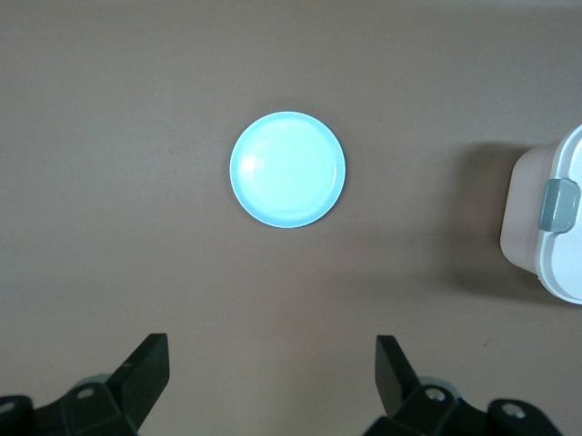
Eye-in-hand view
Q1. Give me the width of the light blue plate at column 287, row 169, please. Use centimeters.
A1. 18.7

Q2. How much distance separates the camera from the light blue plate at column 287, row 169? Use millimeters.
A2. 579

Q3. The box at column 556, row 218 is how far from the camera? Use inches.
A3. 16.9

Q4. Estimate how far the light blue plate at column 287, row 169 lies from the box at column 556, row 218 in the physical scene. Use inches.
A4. 14.7

